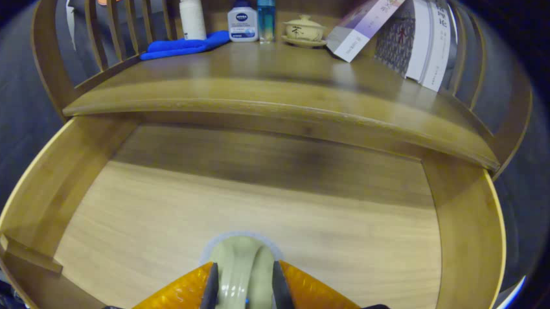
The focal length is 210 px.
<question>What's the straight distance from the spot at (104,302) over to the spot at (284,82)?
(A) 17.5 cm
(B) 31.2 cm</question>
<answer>B</answer>
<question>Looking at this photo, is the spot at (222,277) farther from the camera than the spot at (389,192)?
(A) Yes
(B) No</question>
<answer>B</answer>
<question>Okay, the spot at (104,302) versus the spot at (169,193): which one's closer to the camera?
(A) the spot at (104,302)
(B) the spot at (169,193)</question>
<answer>A</answer>
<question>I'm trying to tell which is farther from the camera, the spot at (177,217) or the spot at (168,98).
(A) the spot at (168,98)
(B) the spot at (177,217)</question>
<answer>B</answer>
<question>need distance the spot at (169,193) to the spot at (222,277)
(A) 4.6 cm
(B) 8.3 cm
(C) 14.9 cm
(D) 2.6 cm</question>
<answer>C</answer>
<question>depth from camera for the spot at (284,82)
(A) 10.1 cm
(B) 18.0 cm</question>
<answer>B</answer>
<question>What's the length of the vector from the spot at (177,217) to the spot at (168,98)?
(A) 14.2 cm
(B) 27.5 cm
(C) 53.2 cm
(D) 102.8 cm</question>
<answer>A</answer>
